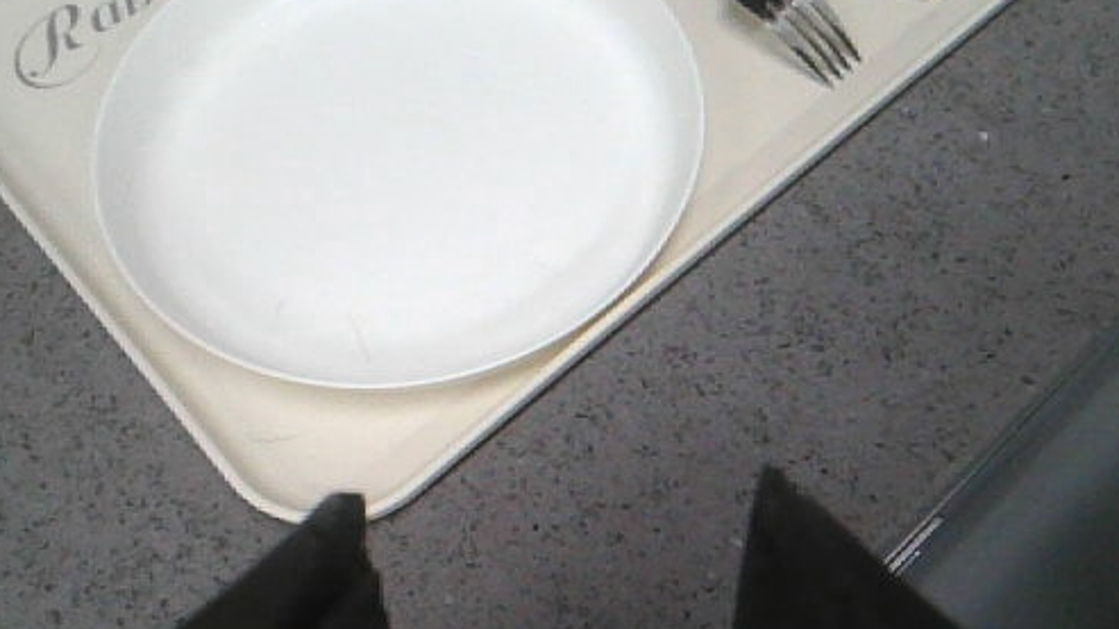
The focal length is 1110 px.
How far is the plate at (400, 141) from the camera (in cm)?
33.6
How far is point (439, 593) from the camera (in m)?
0.287
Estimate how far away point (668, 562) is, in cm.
28.9
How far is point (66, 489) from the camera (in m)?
0.305
